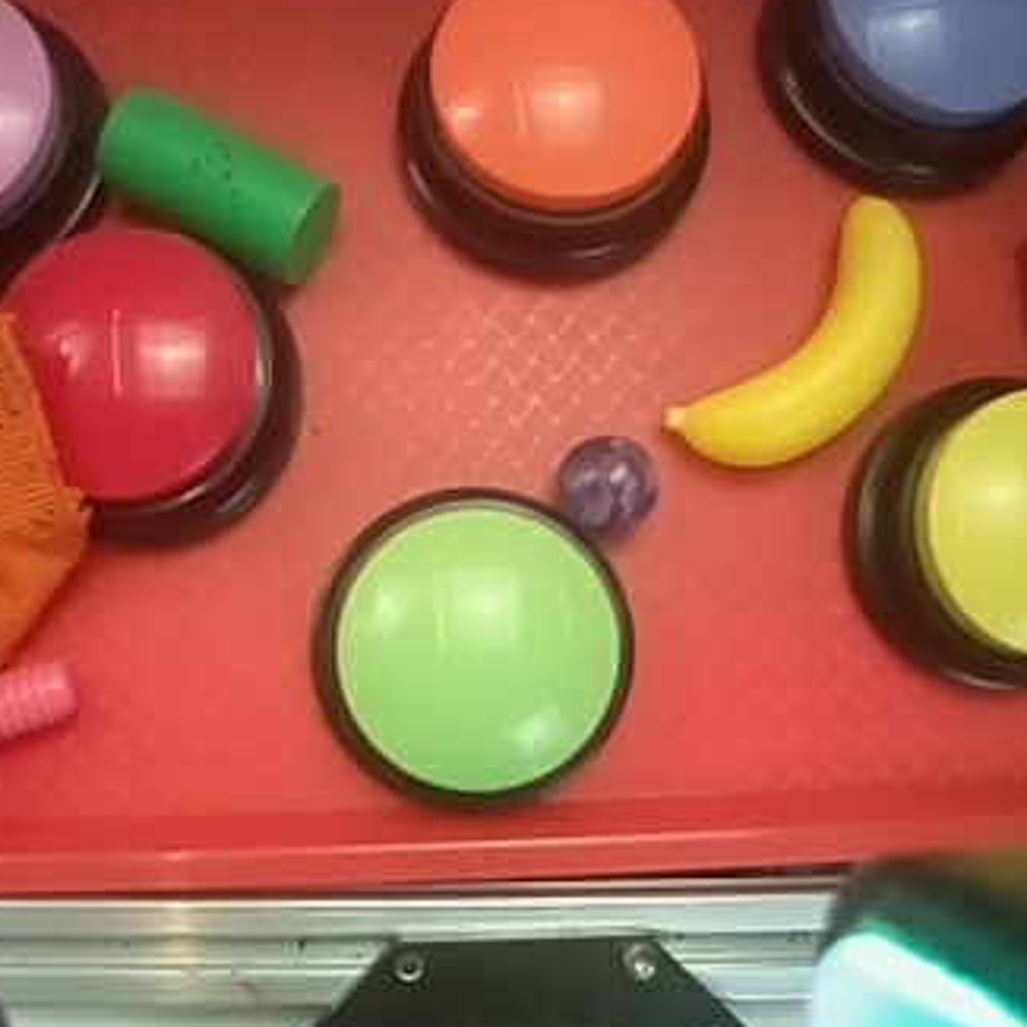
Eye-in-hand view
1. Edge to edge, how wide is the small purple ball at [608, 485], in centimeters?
2.6 cm
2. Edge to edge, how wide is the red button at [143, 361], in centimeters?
5.7 cm
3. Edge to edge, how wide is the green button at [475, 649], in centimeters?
8.2 cm
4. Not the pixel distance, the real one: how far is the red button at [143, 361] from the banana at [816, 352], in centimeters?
17.7 cm
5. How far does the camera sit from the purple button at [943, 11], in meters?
0.270 m
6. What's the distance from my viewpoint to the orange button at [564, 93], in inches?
10.4 in
